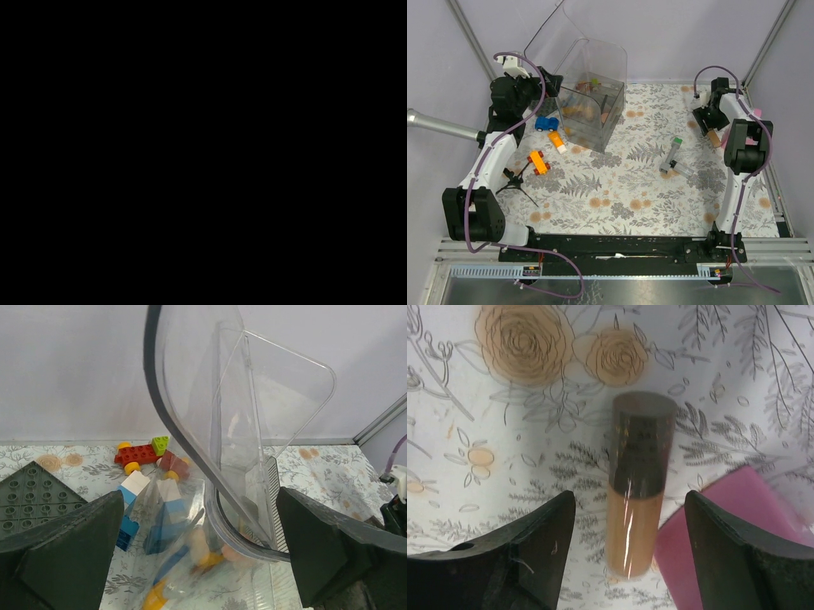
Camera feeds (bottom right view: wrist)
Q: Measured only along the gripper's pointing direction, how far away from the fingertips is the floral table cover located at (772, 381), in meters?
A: 0.044
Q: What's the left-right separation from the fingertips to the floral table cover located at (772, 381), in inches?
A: 3.0 right
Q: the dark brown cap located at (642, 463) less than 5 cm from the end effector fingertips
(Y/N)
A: Y
